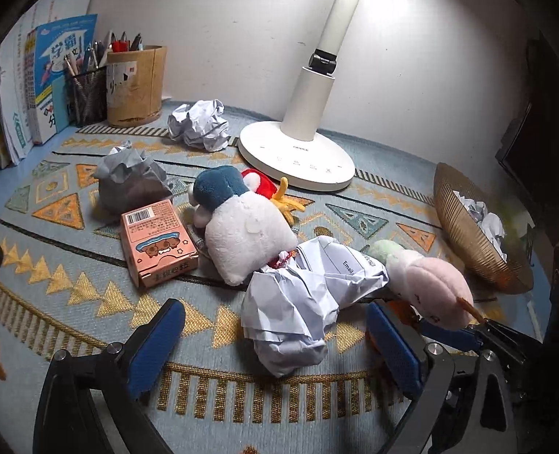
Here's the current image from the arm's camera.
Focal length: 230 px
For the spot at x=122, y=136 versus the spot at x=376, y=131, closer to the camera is the spot at x=122, y=136.
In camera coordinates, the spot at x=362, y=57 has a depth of 261 mm.
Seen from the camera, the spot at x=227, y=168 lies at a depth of 148 mm.
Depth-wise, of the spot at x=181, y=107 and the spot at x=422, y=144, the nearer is the spot at x=181, y=107.
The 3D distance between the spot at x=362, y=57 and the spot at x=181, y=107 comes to 278 mm.
